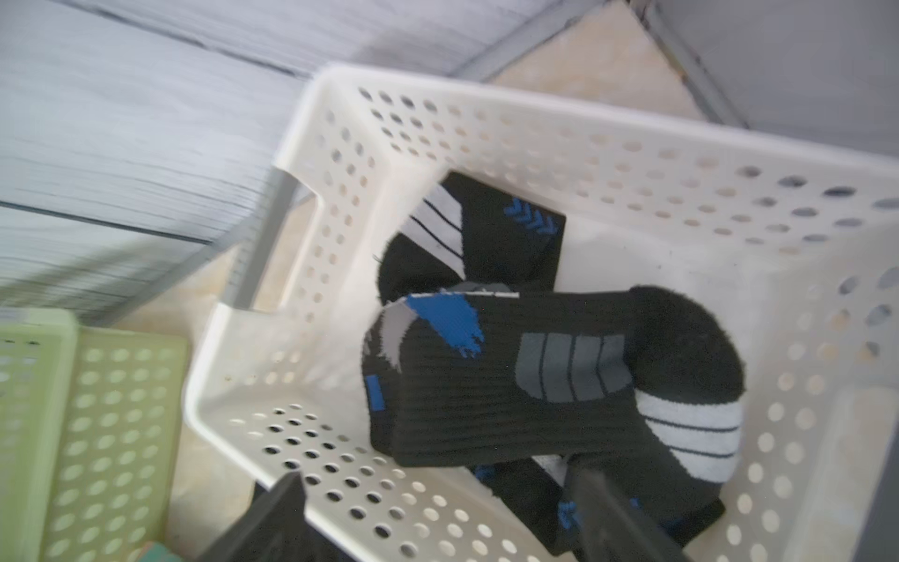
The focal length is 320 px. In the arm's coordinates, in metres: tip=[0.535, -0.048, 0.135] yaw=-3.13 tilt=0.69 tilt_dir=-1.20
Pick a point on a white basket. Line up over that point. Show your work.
White basket: at (486, 131)
Spot straight below the gripper: (473, 442)
Gap right in the image ≈ 0.007 m
Gap up in the image ≈ 0.146 m
Image right, in the arm's axes = (cos(yaw), sin(yaw)) = (cos(-3.13), sin(-3.13)) = (-1.000, -0.012)
Image up, in the arm's axes = (-sin(yaw), cos(yaw)) = (0.012, -1.000)
Move = gap right × image right + gap up × image up = 0.007 × (-1.000, -0.012) + 0.146 × (0.012, -1.000) = (-0.005, -0.146) m
Target = tip + move = (0.535, -0.048) + (-0.005, -0.146) = (0.530, -0.194) m
Length of the move = √((-0.005)² + (-0.146)²) = 0.146 m
Lined up to begin with (within 0.02 m)? 0.146 ≥ 0.02, so no
